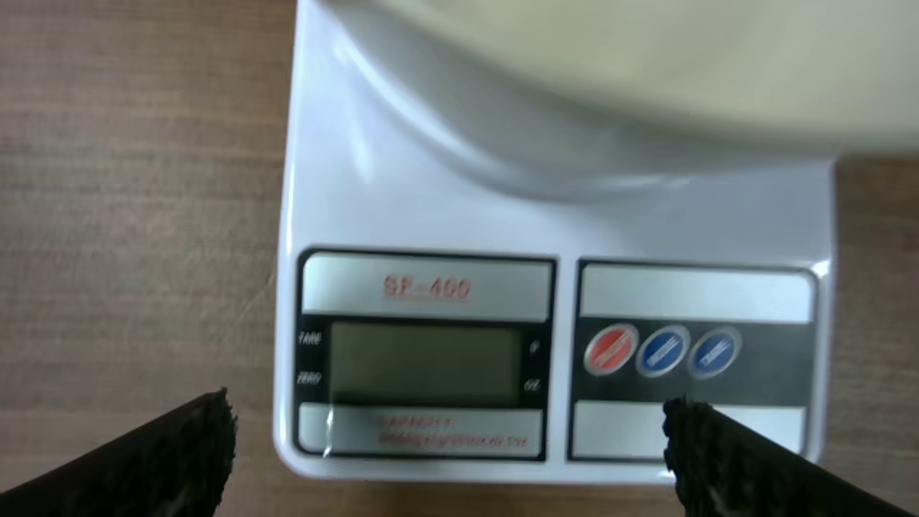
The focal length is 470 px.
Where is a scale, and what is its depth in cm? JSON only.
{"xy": [430, 187], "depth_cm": 12.3}
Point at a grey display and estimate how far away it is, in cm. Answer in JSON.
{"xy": [424, 364], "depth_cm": 12.3}
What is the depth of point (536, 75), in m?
0.114
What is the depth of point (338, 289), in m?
0.122
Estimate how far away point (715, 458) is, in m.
0.084
